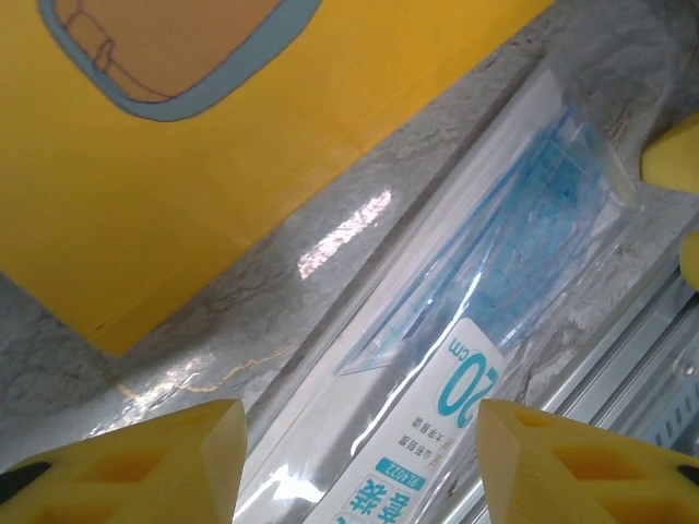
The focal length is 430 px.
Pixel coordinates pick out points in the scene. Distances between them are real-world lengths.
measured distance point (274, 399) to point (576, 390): 0.15 m
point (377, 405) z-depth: 0.14 m
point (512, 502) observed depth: 0.07 m
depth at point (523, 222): 0.16 m
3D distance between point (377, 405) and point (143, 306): 0.08 m
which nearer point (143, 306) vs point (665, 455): point (665, 455)
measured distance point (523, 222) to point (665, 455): 0.10 m
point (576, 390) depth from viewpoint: 0.20 m
